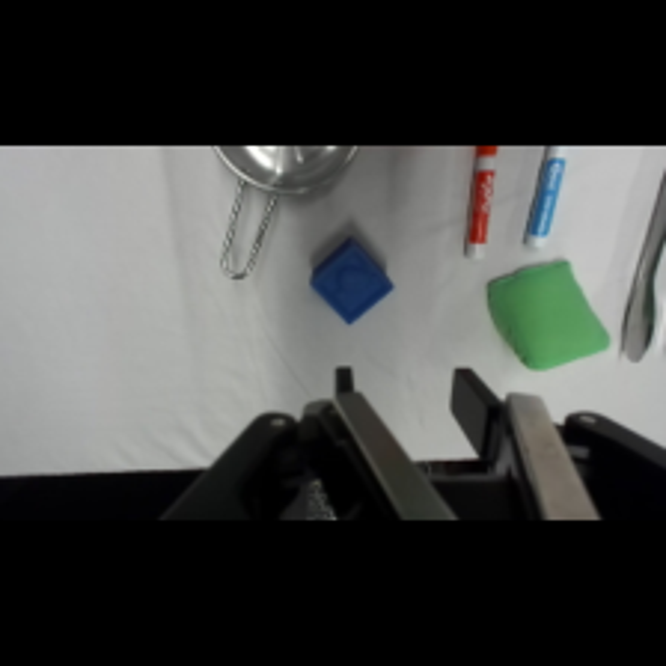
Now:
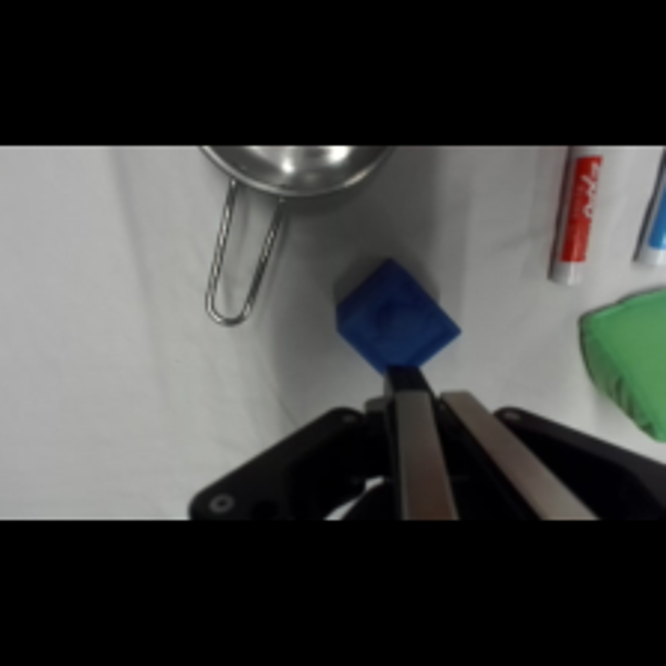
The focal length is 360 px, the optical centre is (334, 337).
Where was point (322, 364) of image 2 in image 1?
[302, 313]
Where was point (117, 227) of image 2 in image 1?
[158, 209]
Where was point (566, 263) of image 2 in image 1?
[473, 244]
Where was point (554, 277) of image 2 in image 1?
[467, 254]
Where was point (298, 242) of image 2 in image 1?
[286, 223]
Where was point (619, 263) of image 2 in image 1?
[513, 245]
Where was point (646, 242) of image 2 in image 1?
[530, 231]
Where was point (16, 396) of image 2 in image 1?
[78, 331]
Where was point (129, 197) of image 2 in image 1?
[167, 188]
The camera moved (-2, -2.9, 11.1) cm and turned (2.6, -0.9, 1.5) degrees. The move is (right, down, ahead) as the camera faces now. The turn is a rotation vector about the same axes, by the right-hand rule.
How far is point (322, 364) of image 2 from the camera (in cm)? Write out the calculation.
In image 1: (302, 313)
Lens distortion: small
With the camera's turn undone = (302, 313) rotated by (-2.6, 0.9, -1.5) degrees = (307, 330)
Disparity in y = 330 - 364 = -34 px
Pixels from centre = 330 - 337 = -7 px
Depth = (focal length · move down - pixels from centre · move ahead) / disparity = (360 · (-2.9) - (-7) · 11.1) / (-34) = (-1044 - (-77.7)) / (-34) = -966.3 / (-34) = 28.4 cm
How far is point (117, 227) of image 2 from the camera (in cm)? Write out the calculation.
In image 1: (158, 209)
Lens distortion: small
With the camera's turn undone = (158, 209) rotated by (-2.6, 0.9, -1.5) degrees = (164, 232)
Disparity in x = 164 - 117 = 47 px
Pixels from centre = 164 - 334 = -170 px
Depth = (focal length · move right - pixels from centre · move ahead) / disparity = (360 · (-2) - (-170) · 11.1) / 47 = (-720 - (-1887)) / 47 = 1167 / 47 = 24.8 cm
